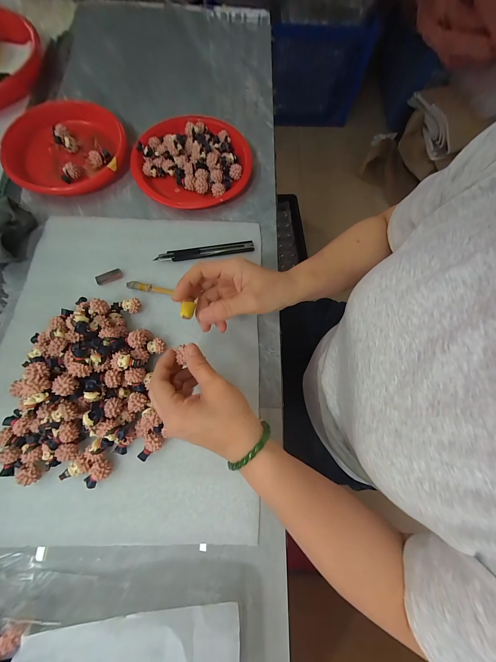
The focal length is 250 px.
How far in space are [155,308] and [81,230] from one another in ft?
0.520

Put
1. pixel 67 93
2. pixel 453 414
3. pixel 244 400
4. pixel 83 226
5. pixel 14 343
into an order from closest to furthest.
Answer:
1. pixel 453 414
2. pixel 244 400
3. pixel 14 343
4. pixel 83 226
5. pixel 67 93

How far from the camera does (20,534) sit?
257 mm

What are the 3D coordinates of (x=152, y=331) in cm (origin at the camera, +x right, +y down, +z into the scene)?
(-12.5, 0.1, 32.7)

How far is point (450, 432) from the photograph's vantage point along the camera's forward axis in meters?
0.162

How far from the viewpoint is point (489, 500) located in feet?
0.458

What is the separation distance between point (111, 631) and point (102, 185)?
0.518m

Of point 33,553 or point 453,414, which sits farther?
point 33,553

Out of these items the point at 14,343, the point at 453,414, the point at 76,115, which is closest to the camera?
the point at 453,414

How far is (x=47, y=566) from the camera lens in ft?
0.831

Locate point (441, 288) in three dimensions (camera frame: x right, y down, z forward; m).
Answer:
(0.145, -0.032, 0.187)

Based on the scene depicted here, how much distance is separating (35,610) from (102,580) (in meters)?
0.062

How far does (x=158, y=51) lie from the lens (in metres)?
0.436

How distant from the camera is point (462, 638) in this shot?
0.517ft

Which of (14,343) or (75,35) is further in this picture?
(75,35)

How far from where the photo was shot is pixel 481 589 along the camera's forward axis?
0.154 meters

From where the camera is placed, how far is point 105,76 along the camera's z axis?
17.65 inches

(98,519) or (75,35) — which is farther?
(75,35)

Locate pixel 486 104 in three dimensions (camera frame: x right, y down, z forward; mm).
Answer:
(1200, -1139, 1251)

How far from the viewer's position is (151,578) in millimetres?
255

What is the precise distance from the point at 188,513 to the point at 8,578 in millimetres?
186

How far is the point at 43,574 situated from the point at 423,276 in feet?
1.507

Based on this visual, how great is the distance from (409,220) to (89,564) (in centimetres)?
49.4
